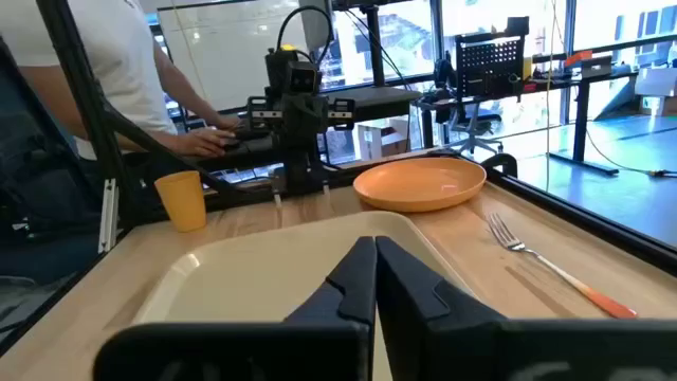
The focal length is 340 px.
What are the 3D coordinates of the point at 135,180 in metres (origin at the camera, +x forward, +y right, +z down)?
(0.720, -0.440, -0.024)

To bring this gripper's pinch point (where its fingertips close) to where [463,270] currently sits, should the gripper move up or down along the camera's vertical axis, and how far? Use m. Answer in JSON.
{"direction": "down", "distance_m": 0.076}

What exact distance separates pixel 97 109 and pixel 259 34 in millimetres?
2535

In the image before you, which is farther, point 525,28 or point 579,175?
point 579,175

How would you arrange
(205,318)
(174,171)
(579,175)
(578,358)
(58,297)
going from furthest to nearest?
1. (579,175)
2. (174,171)
3. (58,297)
4. (205,318)
5. (578,358)

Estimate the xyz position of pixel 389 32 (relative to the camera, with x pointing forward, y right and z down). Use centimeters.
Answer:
(330.4, 43.2, -153.4)

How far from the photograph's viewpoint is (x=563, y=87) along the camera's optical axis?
256.8 cm

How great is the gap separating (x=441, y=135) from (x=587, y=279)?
3.399 m

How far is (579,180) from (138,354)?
11.321 ft

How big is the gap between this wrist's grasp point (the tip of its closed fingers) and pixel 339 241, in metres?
0.416

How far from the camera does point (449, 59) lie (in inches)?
126.68

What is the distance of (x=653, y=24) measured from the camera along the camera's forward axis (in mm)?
3301

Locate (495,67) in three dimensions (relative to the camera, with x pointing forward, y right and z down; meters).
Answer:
(2.349, 1.032, -0.854)

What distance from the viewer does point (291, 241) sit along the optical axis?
522 mm

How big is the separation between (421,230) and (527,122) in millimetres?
3649

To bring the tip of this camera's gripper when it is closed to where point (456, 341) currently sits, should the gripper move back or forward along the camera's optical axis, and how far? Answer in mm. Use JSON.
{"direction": "back", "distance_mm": 61}

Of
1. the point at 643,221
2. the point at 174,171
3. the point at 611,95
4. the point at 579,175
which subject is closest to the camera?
the point at 174,171

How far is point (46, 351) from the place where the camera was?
38.3cm

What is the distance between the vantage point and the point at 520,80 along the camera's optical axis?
7.908 feet

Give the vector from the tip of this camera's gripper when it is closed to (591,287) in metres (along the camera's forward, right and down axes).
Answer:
(0.246, 0.246, 0.081)

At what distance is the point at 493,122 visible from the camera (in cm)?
356.1

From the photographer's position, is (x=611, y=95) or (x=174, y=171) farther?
(x=611, y=95)

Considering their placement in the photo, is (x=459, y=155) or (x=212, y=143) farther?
(x=212, y=143)

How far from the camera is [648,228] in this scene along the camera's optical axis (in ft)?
6.734

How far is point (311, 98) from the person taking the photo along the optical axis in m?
0.555

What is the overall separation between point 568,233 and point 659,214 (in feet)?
7.968

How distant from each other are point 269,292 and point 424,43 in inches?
135.89
